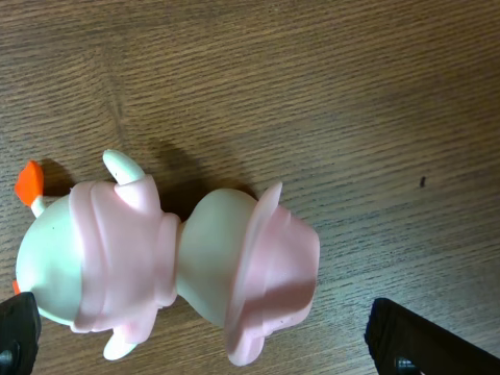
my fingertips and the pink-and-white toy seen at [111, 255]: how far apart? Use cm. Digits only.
4
